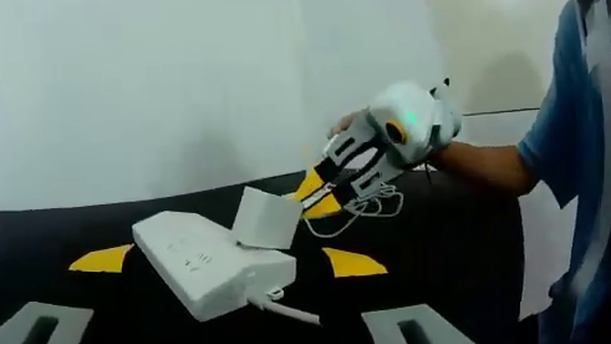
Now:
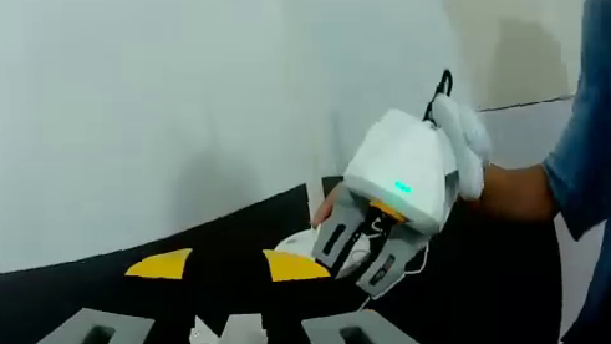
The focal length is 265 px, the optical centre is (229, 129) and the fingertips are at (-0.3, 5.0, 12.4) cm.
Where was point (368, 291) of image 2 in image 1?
[358, 192]
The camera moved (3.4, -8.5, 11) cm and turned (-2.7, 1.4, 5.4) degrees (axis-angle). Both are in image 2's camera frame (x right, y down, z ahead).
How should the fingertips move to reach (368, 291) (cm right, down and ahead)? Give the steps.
Same point in image 1: (358, 192)
Lens distortion: too large to triangulate
Estimated depth ≈ 15.1 cm
Right of the camera ≈ 10.5 cm
Down from the camera ≈ 12.1 cm
From the fingertips = (right, down, depth) − fingertips = (10.5, 12.1, 15.1) − (-0.3, 5.0, 12.4) = (10.8, 7.1, 2.7) cm
Between the fingers? no
